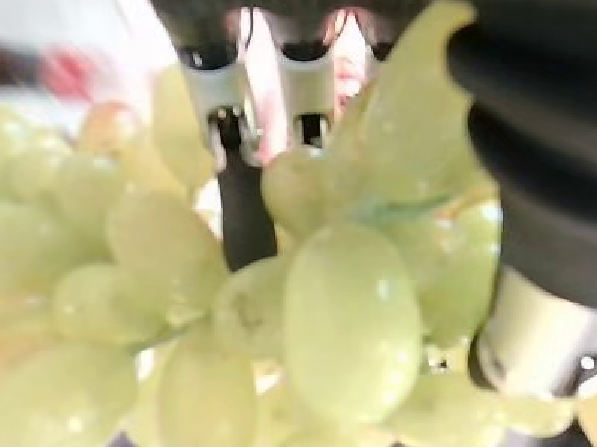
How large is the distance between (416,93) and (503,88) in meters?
0.024

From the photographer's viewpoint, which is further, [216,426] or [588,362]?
[216,426]

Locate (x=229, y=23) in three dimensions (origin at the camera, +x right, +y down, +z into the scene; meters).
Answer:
(-0.013, -0.039, 0.097)

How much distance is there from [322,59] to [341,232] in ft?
0.206

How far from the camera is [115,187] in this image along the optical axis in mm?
109

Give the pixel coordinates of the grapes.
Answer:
(229,338)

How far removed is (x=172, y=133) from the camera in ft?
0.386

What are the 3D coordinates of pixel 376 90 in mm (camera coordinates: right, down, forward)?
(14, -23, 83)

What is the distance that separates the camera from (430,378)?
0.091 meters

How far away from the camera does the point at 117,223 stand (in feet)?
0.322

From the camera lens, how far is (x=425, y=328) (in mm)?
89

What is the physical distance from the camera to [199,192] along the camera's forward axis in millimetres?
114

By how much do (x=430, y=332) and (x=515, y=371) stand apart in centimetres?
2.3

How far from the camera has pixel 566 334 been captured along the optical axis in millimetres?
59

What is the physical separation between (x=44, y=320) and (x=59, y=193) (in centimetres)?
2.8

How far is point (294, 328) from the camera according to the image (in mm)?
81
